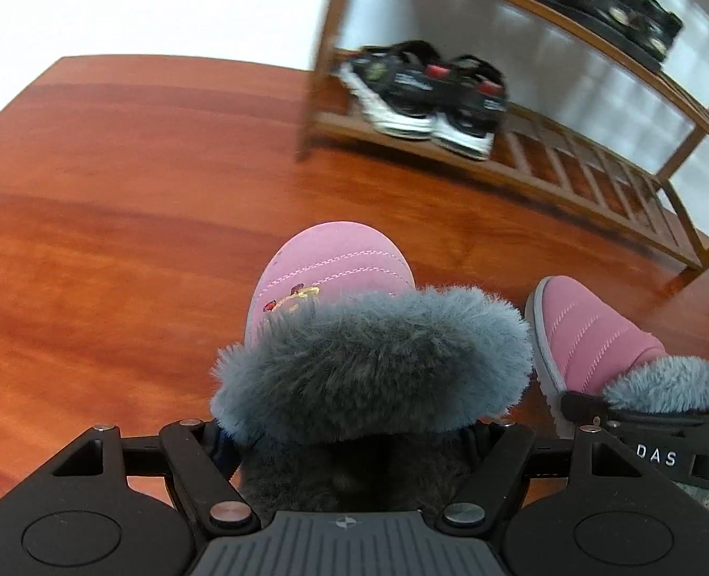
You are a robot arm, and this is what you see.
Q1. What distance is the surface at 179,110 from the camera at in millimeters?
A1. About 385 millimetres

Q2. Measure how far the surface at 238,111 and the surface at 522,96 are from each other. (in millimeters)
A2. About 430 millimetres

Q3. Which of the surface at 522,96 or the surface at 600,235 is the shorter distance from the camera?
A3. The surface at 600,235

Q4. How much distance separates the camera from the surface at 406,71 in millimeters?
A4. About 340 millimetres

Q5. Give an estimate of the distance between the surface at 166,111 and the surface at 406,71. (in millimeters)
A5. About 267 millimetres

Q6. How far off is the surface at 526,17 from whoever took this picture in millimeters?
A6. About 427 millimetres

